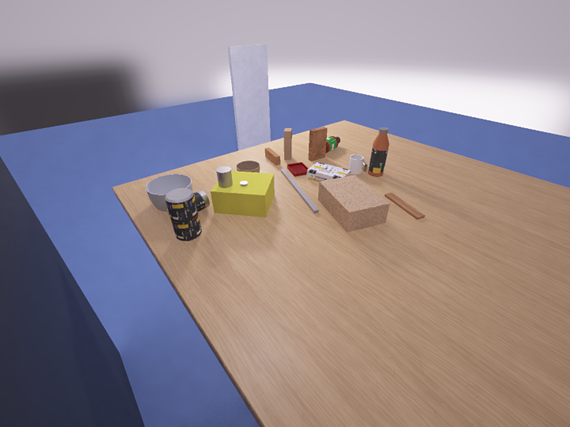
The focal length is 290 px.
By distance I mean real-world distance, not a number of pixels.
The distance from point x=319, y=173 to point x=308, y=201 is 14.8 centimetres.
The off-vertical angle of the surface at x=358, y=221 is 0°.
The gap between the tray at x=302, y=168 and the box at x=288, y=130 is 5.4 centimetres.
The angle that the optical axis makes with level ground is 35°.
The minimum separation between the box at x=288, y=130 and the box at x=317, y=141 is 6.8 centimetres.
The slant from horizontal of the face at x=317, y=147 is 90°.
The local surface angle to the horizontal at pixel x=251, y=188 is 1°.
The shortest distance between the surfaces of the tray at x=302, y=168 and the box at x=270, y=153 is 3.5 centimetres.
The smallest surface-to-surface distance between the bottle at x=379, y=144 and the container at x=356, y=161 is 2.3 centimetres.
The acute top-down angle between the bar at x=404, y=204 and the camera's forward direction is 23°.
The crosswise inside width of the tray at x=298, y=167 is 5.9 centimetres.
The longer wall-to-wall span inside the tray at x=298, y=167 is 7.8 centimetres.
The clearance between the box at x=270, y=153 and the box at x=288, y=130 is 3.1 centimetres.
